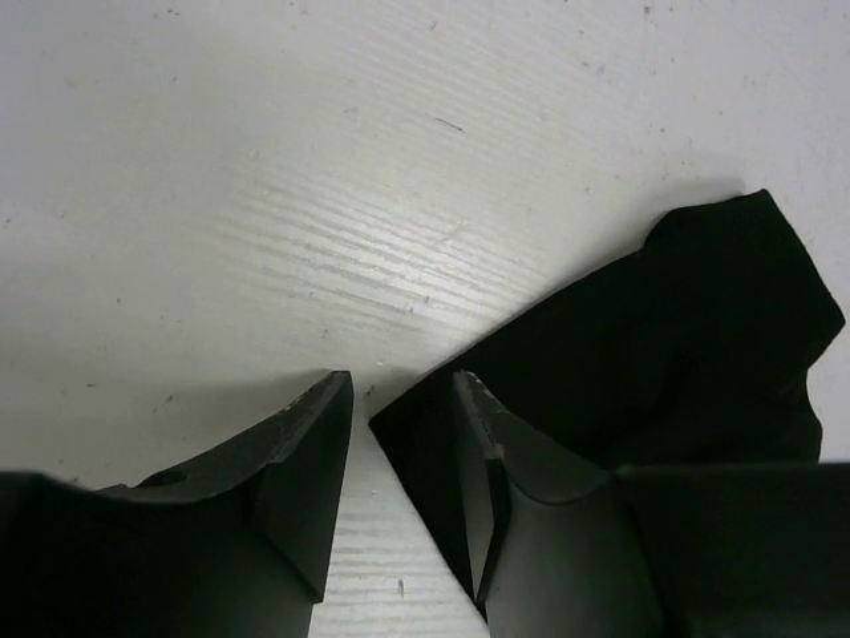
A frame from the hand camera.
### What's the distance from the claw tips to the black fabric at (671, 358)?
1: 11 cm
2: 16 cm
1

